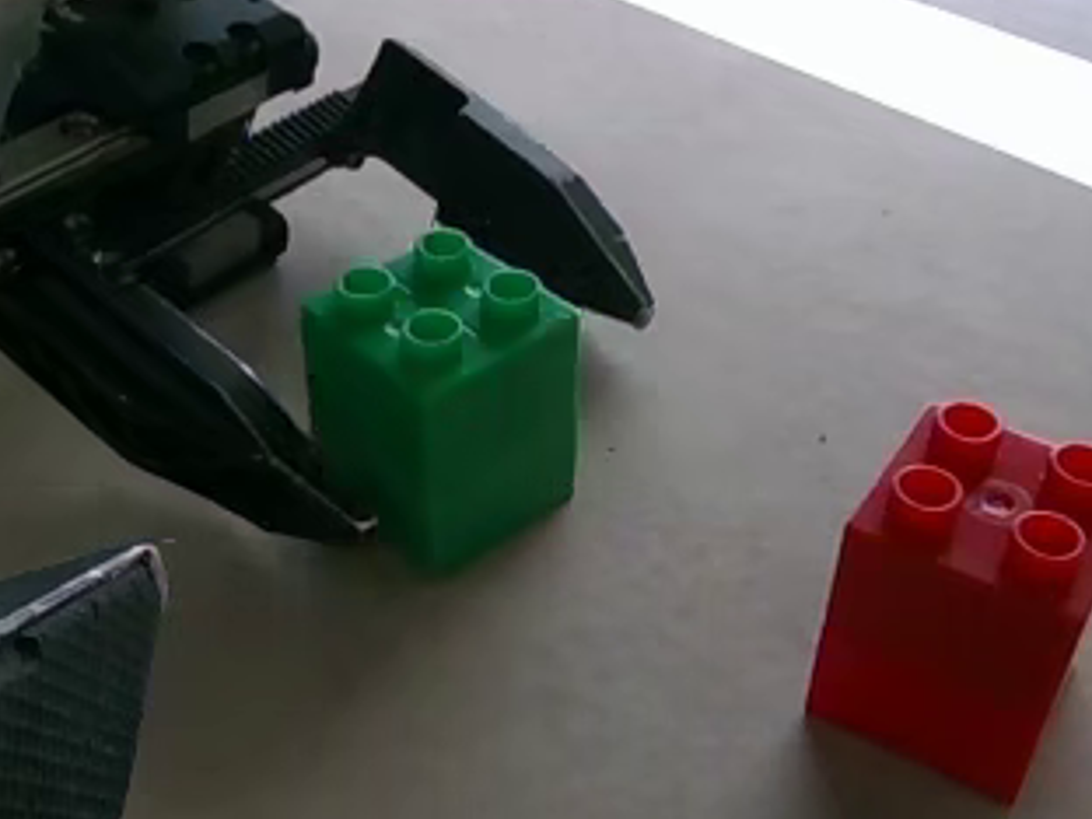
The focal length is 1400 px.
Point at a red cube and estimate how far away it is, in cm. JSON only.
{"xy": [978, 551], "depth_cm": 17.5}
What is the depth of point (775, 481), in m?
0.24
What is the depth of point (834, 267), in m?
0.28
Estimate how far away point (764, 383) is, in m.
0.26
